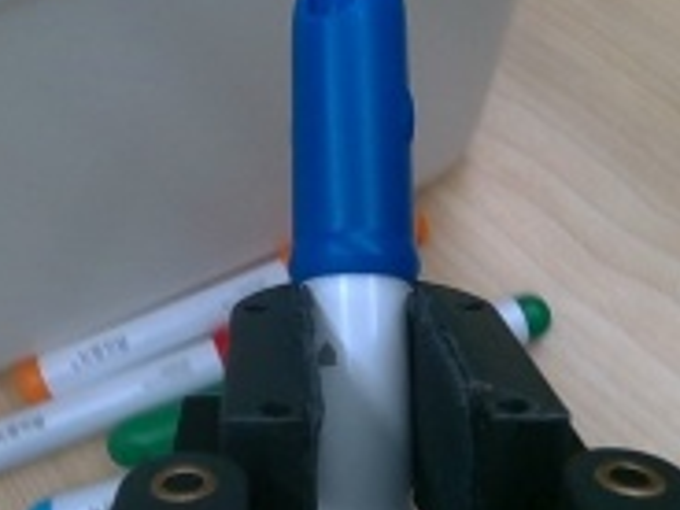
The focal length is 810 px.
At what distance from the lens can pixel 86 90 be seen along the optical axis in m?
0.15

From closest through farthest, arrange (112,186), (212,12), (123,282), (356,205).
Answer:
(356,205)
(212,12)
(112,186)
(123,282)

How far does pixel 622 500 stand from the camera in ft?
0.22

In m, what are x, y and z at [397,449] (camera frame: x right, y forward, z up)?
(0.006, 0.090, -0.022)

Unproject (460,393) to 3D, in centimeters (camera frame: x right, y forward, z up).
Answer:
(1.1, 7.6, -1.3)

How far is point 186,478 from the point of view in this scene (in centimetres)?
6.8

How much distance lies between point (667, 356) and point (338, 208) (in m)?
0.18

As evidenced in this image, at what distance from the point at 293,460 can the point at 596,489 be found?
0.03m

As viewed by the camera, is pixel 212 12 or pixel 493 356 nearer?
pixel 493 356

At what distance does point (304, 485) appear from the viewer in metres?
0.07

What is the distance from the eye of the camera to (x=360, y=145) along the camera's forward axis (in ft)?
0.32

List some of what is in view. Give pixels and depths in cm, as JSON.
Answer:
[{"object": "blue cap", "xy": [349, 109], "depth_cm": 9.8}]

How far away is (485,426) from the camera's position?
7.1cm

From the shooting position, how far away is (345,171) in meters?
0.10

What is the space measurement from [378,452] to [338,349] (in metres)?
0.01

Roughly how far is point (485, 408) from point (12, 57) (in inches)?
4.06

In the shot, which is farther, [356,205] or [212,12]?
[212,12]

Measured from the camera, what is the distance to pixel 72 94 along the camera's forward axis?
0.485 ft
